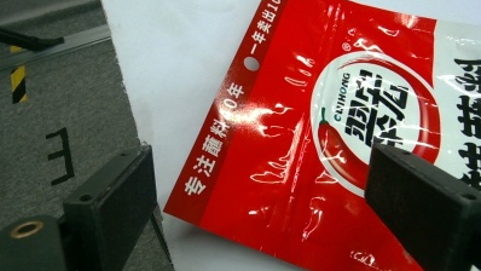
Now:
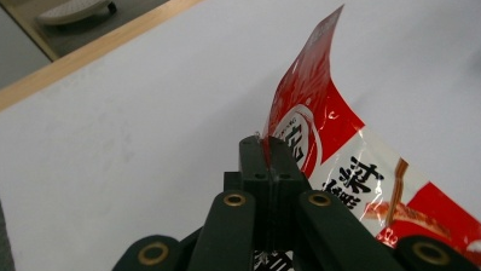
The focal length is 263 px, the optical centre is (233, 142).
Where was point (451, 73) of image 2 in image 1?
out of view
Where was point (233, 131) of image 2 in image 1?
out of view
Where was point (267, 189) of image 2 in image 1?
on the gripper
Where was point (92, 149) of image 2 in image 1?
out of view
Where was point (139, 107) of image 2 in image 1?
out of view
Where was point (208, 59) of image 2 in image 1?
out of view
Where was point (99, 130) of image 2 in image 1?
out of view
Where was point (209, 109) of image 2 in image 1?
out of view
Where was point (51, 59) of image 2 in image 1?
out of view
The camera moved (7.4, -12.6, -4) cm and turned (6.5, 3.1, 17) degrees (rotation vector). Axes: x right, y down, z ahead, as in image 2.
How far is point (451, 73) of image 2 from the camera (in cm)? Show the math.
Match in image 1: out of view, so can't triangulate
Estimated depth ≈ 26.0 cm
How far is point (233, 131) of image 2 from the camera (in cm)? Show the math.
Match in image 1: out of view, so can't triangulate
Estimated depth ≈ 26.0 cm
